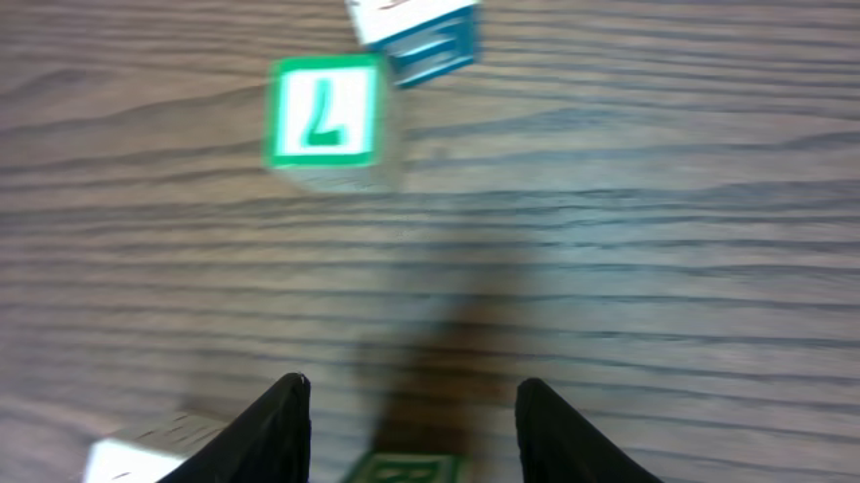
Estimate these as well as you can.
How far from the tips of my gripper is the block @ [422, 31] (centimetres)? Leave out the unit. 9
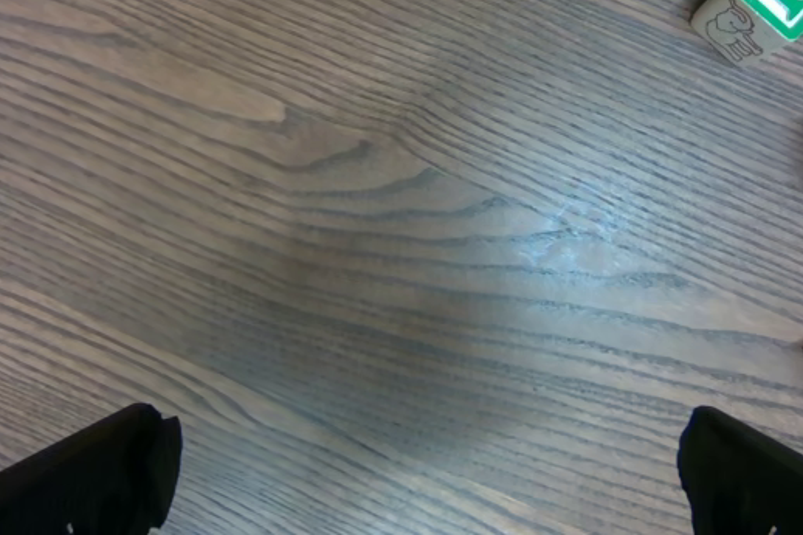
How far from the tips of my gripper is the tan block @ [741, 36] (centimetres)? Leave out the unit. 20
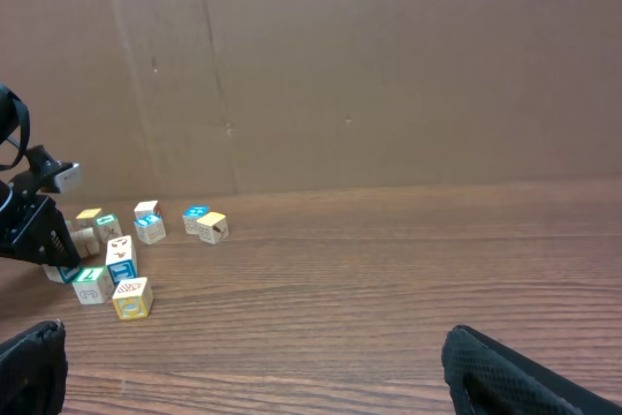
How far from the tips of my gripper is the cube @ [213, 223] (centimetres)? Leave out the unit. 41
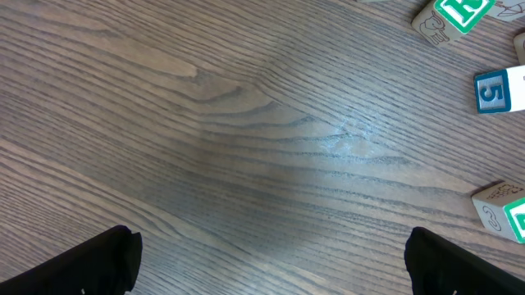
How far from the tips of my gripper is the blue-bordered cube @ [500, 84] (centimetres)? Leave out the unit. 20
